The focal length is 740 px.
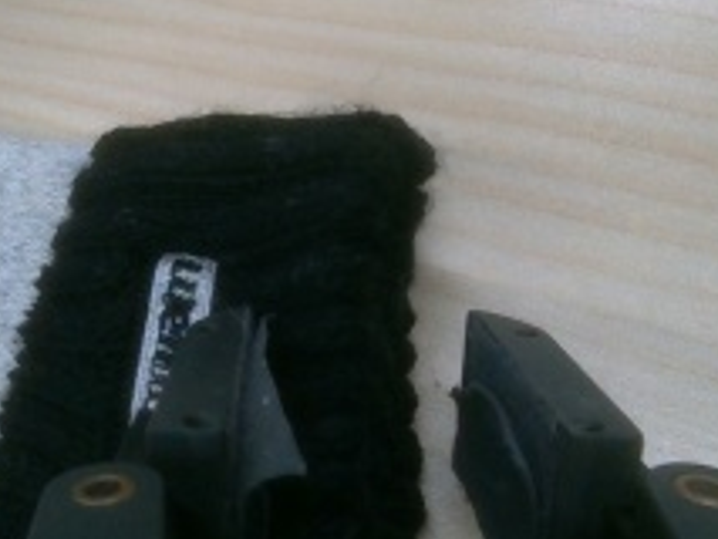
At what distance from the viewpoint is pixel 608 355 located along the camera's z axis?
130 mm

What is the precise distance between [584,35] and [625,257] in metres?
0.05

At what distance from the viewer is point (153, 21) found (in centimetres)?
17.6

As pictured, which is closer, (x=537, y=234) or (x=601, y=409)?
(x=601, y=409)

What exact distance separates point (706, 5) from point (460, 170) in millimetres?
58

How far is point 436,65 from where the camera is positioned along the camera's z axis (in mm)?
158

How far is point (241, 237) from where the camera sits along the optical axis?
9.9 cm

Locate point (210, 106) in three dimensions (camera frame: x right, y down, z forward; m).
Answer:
(-0.033, -0.036, 0.164)

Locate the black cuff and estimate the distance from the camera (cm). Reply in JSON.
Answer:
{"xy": [288, 220], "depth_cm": 10.0}

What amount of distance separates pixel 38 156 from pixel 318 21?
0.230 ft

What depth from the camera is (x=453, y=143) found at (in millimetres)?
151

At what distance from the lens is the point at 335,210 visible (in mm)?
100

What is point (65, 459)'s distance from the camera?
0.09 metres

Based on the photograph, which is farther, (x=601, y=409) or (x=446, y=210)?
(x=446, y=210)

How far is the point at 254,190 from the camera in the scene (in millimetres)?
106

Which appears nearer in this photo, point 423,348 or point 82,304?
point 82,304

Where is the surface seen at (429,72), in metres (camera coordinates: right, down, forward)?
(0.014, -0.041, 0.158)

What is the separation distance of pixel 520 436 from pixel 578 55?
9.7 cm
